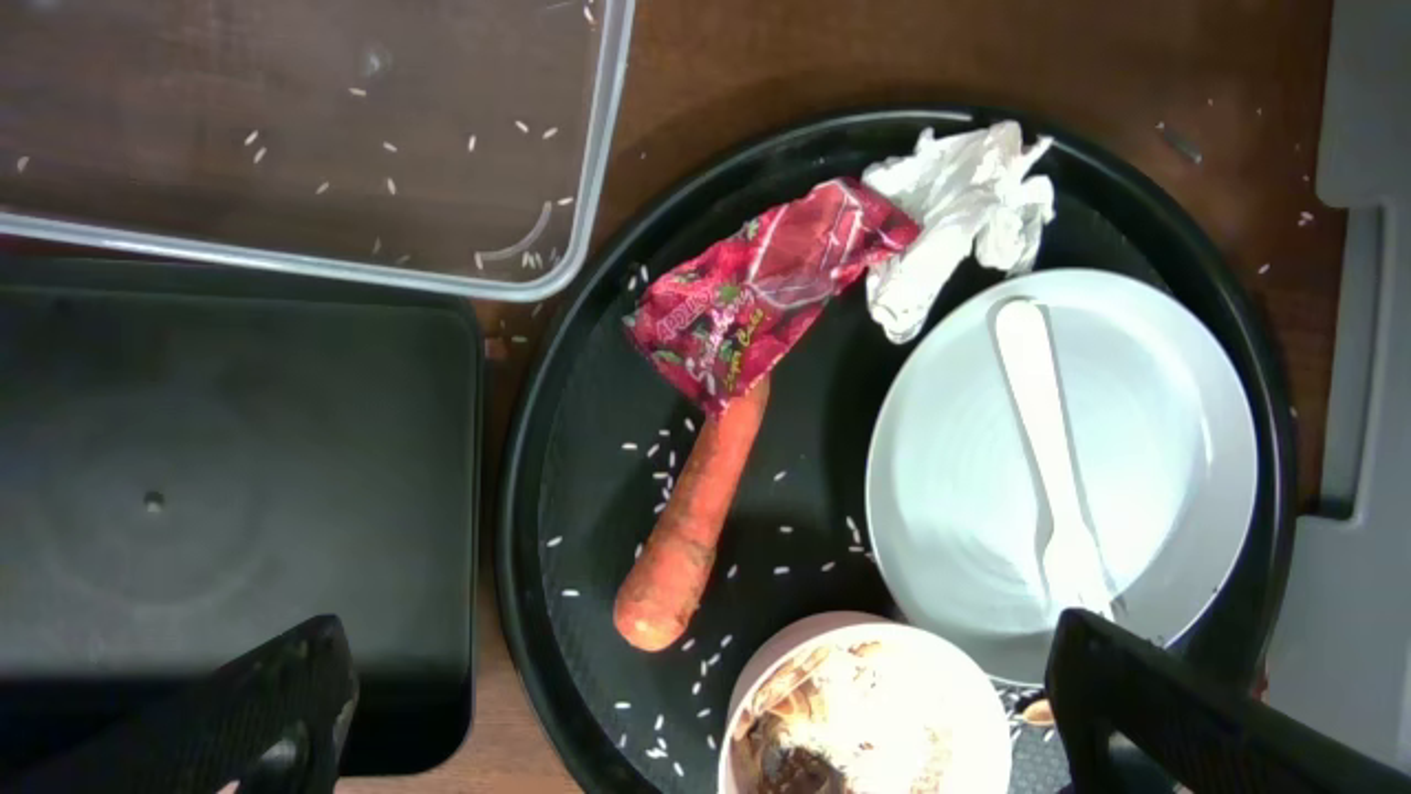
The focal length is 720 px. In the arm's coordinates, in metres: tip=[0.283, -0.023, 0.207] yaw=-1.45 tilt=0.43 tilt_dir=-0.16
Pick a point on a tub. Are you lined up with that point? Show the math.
Tub: at (309, 133)
Going straight down, the gripper lands at: (641, 454)
Gap right in the image: about -0.135 m
Gap up in the image: about 0.131 m
Image right, in the arm's axes = (cos(yaw), sin(yaw)) = (cos(-1.45), sin(-1.45)) = (0.121, -0.993)
Image up, in the arm's axes = (-sin(yaw), cos(yaw)) = (0.993, 0.121)
Move = gap right * image right + gap up * image up = -0.135 * (0.121, -0.993) + 0.131 * (0.993, 0.121) = (0.114, 0.150) m
Goal = tip + move = (0.283, -0.023) + (0.114, 0.150) = (0.397, 0.127) m
Distance to move = sqrt(0.114^2 + 0.150^2) = 0.188 m
Lined up (within 0.02 m)? 0.188 >= 0.02, so no
